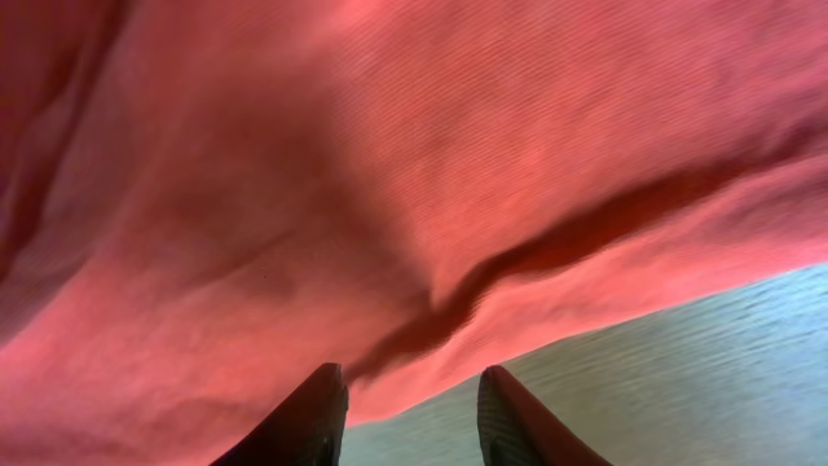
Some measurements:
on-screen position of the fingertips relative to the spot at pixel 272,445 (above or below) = above
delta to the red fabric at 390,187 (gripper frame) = left 5 mm, up 41 mm and forward 19 mm
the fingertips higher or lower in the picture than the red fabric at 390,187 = lower
